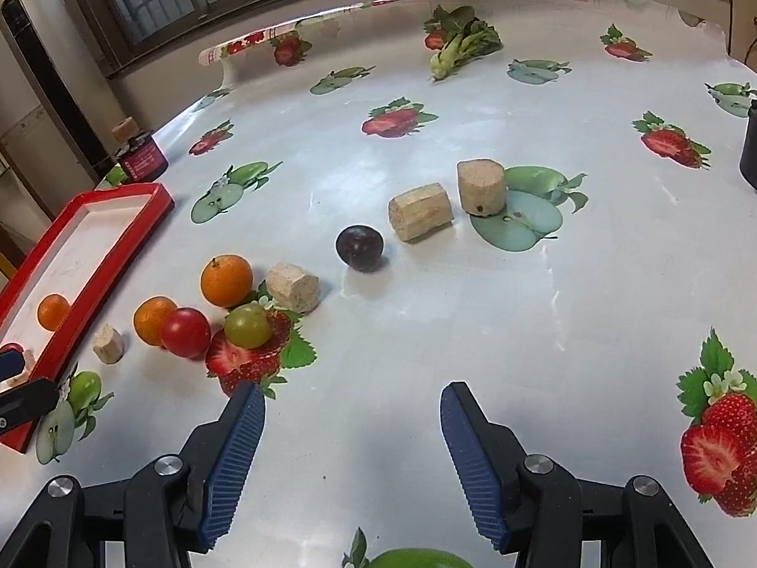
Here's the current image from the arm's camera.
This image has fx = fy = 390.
Does moving the tomato at [184, 332] leftward, as the camera sees it, eat into the gap between it and the dark plum?

No.

If the dark plum drifted to the right in the image, would it gain clearance from the tomato at [184, 332]?

Yes.

